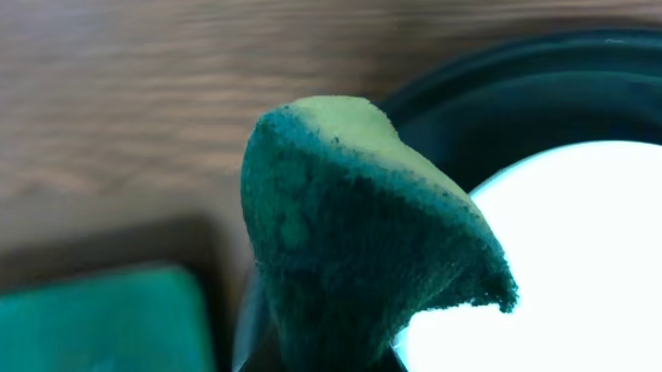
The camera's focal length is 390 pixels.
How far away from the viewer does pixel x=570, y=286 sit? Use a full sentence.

The estimated depth of pixel x=570, y=286 from the camera is 208 millimeters.

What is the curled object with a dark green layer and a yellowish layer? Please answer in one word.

Sponge

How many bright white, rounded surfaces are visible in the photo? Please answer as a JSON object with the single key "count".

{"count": 1}

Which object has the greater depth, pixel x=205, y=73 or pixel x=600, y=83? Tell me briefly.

For pixel x=205, y=73 versus pixel x=600, y=83, the deeper object is pixel x=205, y=73.

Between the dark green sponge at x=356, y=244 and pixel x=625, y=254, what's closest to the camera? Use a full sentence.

Weighing the dark green sponge at x=356, y=244 against pixel x=625, y=254 for camera distance, the nearer is the dark green sponge at x=356, y=244.

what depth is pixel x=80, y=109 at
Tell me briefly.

Pixel x=80, y=109 has a depth from the camera of 253 millimeters.

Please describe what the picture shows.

A bent green and yellowish sponge is seen in close-up above a brown, wood-grained surface, with a dark-rimmed object with a bright white interior on the right and a blurry teal object at the lower left.

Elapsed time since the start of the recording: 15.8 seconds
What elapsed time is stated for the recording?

The stated elapsed time is 15.8 seconds.

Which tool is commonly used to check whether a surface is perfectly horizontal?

A spirit level

